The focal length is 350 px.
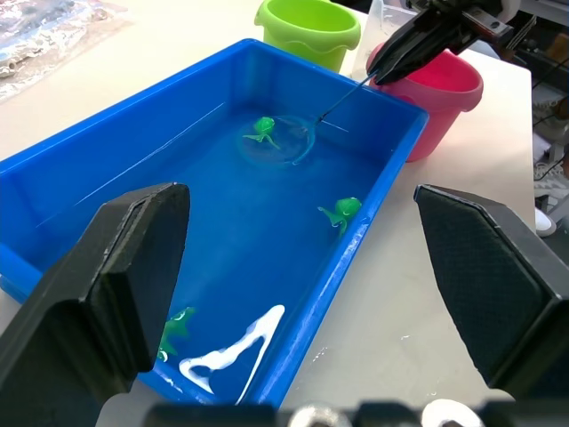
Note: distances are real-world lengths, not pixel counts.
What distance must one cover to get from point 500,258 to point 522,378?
0.072 feet

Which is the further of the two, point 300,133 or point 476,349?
point 300,133

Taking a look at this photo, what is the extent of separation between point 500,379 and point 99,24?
578 mm

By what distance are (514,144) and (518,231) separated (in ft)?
1.546

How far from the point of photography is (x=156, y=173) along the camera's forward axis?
0.291 meters

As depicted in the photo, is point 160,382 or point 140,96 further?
point 140,96

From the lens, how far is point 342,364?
0.707ft

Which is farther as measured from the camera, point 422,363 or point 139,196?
point 422,363

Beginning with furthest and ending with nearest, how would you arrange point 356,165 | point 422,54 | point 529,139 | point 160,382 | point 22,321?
point 529,139, point 356,165, point 422,54, point 160,382, point 22,321

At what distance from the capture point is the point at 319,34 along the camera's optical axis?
0.353 m

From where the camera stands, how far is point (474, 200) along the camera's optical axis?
0.077m

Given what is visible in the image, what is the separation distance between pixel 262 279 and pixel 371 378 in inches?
3.62

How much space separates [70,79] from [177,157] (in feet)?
0.657

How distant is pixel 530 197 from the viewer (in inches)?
14.69

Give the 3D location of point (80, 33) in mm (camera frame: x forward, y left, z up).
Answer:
(446, 260, 230)

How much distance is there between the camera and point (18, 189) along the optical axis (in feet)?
0.651

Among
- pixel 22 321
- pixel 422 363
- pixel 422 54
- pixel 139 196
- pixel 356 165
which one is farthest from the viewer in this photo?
pixel 356 165

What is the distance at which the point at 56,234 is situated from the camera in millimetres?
231

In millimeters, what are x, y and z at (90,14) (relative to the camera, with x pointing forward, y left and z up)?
(470, 260, 267)

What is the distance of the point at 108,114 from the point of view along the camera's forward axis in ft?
0.760

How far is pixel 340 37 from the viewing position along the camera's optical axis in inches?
14.21

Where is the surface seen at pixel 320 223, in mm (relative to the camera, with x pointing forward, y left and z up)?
(283, -31, -10)

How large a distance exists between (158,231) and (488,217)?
68 millimetres
